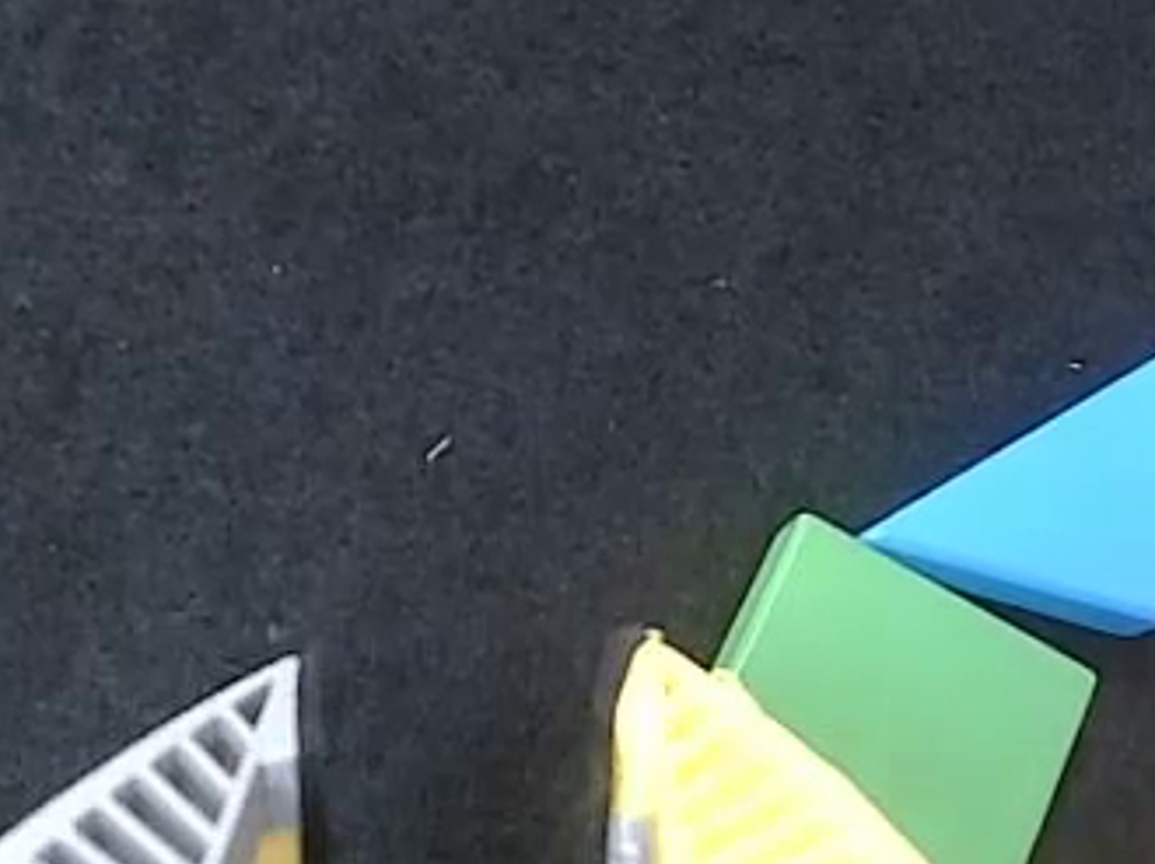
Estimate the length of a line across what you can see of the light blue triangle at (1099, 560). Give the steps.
Actual size: about 2.4 cm
Edge pixels: (1022, 434), (1142, 631)
Size in the image = sqrt((1142 - 1022)^2 + (631 - 434)^2) = 231 px
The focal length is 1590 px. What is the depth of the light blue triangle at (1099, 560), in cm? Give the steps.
Distance = focal length * actual size / size in the image = 1590 * 2.4 / 231 = 16.5 cm
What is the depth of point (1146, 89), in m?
0.199
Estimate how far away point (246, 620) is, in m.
0.164
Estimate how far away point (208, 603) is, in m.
0.164
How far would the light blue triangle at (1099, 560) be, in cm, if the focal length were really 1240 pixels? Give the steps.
Distance = focal length * actual size / size in the image = 1240 * 2.4 / 231 = 12.9 cm
